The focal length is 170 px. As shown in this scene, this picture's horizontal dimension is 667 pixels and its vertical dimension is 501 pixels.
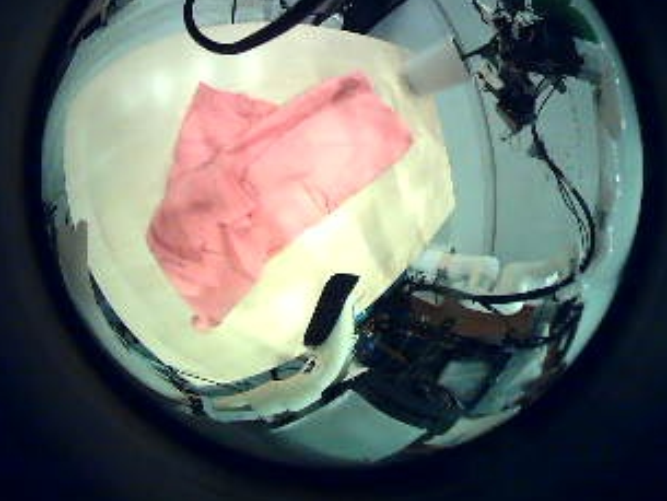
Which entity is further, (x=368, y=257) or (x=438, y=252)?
(x=438, y=252)

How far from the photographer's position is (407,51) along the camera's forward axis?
269 millimetres

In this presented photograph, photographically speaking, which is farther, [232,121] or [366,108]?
[366,108]

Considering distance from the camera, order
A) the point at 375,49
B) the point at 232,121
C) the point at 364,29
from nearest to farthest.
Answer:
the point at 232,121 < the point at 375,49 < the point at 364,29

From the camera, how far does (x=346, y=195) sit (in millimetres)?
314

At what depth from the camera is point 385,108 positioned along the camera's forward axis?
11.76 inches

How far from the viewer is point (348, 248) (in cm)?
39.7

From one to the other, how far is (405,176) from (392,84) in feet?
0.978

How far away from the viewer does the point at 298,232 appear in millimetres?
273

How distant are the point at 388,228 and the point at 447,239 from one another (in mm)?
1315

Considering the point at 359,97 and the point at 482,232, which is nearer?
the point at 359,97

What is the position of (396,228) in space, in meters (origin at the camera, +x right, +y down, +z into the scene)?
(0.182, -0.054, 0.472)

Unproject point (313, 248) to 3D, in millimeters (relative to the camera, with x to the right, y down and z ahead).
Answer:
(-39, -4, 350)

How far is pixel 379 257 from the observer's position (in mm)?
466

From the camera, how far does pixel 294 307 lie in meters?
0.377

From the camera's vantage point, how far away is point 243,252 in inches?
9.39

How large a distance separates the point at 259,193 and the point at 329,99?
224mm

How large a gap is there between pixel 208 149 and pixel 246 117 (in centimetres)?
7.8

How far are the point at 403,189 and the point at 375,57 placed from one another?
417 mm

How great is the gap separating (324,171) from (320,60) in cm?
26.7

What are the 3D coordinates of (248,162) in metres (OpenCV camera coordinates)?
(-0.129, -0.115, 0.204)

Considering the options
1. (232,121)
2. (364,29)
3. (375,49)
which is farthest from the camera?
(364,29)

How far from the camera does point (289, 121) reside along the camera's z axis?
20.0 centimetres
